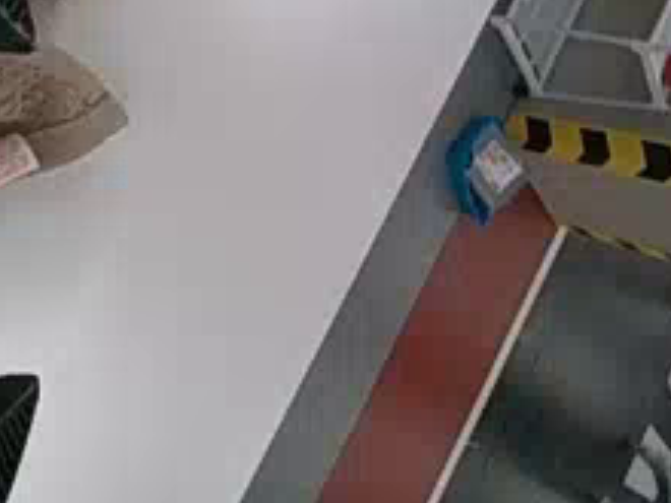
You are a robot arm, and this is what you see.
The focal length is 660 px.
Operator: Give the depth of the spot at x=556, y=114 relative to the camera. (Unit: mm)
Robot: It's about 2158mm away.
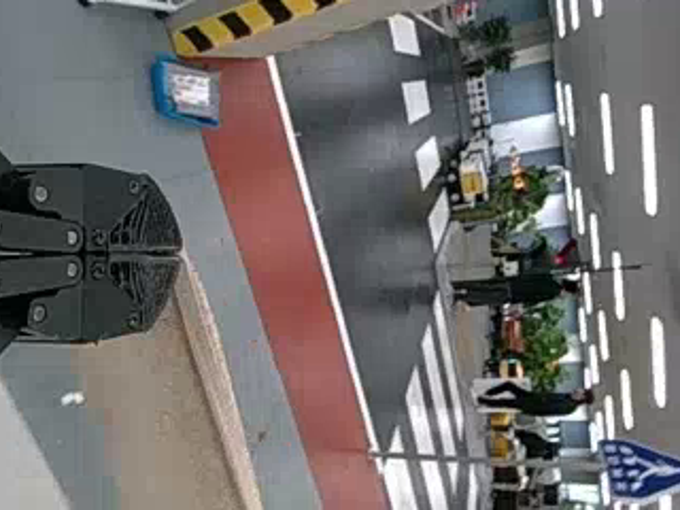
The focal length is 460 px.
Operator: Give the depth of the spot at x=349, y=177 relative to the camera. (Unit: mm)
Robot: It's about 3765mm away.
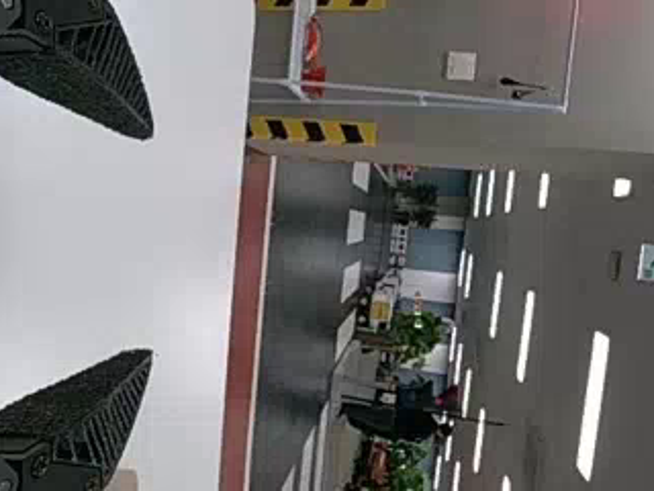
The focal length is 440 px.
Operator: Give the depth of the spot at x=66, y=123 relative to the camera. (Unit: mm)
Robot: It's about 342mm away.
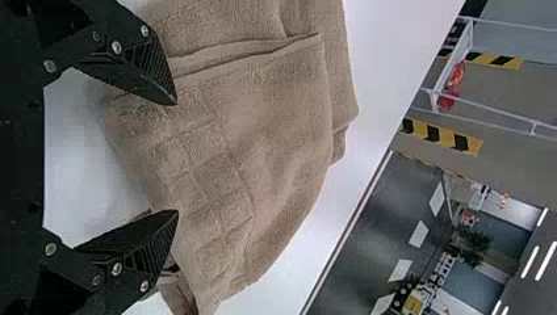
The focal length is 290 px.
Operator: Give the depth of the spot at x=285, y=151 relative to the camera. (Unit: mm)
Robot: It's about 279mm away.
